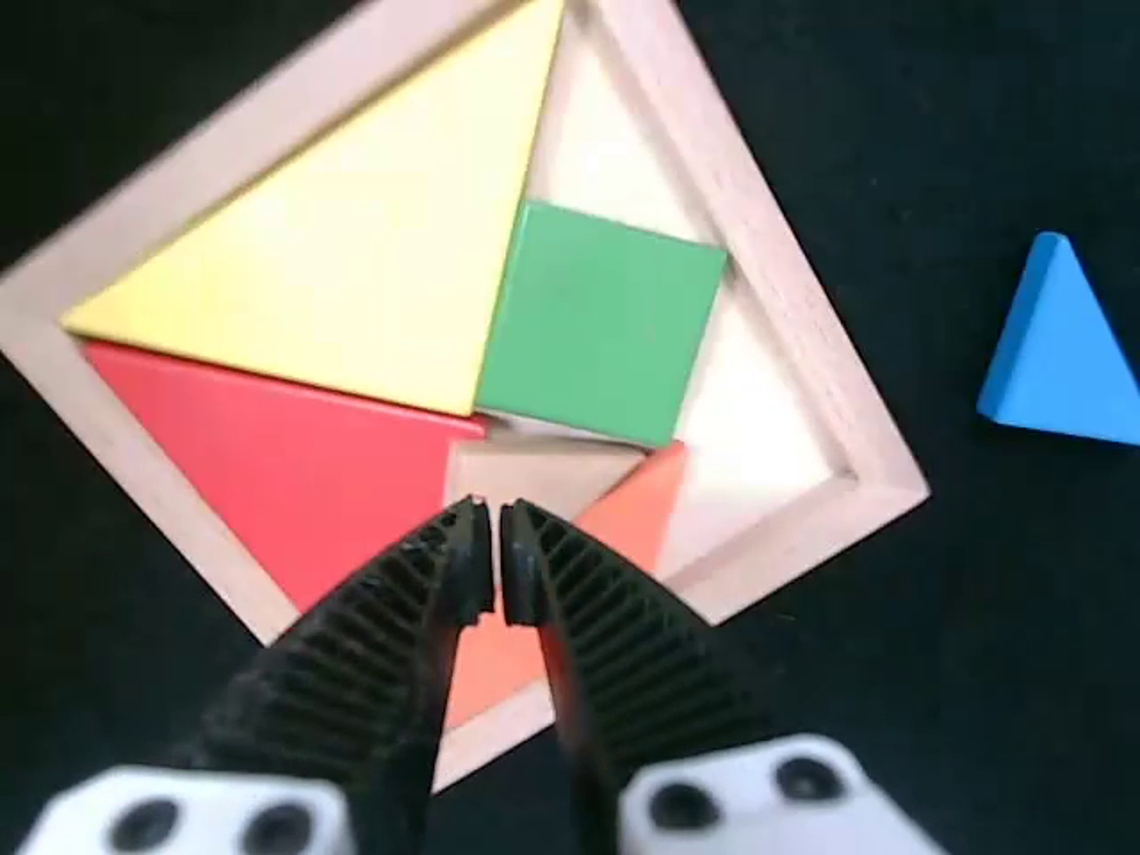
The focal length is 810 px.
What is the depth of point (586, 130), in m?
0.136
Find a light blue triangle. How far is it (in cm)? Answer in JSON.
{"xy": [1064, 353], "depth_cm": 14.5}
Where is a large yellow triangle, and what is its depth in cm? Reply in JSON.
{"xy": [358, 250], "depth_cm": 13.8}
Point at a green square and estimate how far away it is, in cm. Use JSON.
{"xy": [597, 321], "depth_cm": 14.1}
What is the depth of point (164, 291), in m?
0.137
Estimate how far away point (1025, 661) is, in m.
0.173
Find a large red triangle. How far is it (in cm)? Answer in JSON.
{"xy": [269, 471], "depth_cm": 14.5}
